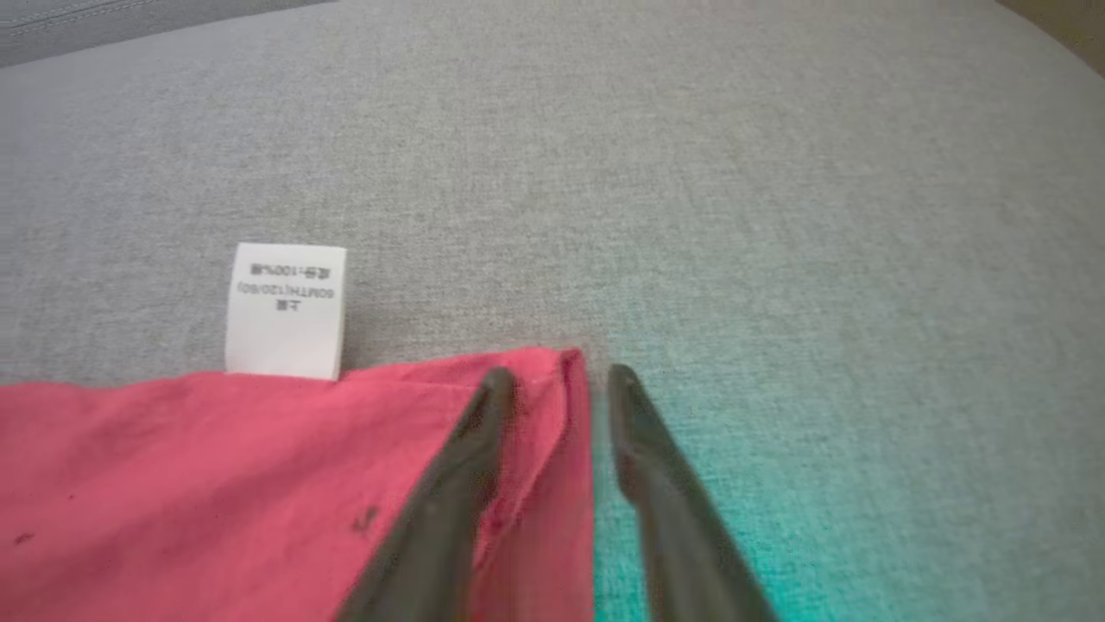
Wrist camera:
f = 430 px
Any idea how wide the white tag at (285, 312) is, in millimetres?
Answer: 28mm
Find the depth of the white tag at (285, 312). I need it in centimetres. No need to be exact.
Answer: 10cm
